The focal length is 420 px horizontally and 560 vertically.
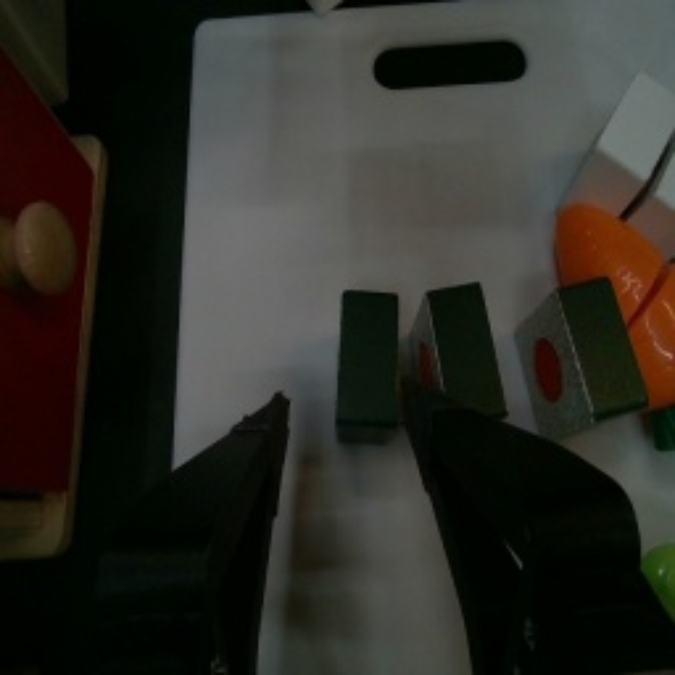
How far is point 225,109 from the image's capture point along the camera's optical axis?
209 millimetres

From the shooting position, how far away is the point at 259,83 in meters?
0.212

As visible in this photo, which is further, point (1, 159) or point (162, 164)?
point (162, 164)

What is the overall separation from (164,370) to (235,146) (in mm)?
89

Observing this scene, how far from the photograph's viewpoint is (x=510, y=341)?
0.595 ft

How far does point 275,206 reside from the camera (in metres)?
0.198

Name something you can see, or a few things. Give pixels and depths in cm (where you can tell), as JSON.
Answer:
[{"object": "board", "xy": [291, 185], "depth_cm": 20.0}, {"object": "knob", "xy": [38, 243]}]

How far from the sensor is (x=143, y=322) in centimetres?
18.7

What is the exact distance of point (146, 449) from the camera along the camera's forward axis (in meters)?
0.175

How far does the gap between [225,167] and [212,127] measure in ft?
0.062

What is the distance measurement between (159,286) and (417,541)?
14.2 centimetres

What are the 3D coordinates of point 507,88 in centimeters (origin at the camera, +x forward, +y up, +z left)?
(20.7, 9.6, -8.5)

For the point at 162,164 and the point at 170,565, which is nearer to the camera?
the point at 170,565

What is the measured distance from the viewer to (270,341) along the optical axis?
0.603 ft

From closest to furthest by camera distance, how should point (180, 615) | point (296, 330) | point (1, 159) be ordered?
point (180, 615), point (1, 159), point (296, 330)

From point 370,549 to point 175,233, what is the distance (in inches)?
5.48

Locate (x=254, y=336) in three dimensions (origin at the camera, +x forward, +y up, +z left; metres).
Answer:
(0.184, 0.001, 0.038)

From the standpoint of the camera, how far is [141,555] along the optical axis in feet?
0.230
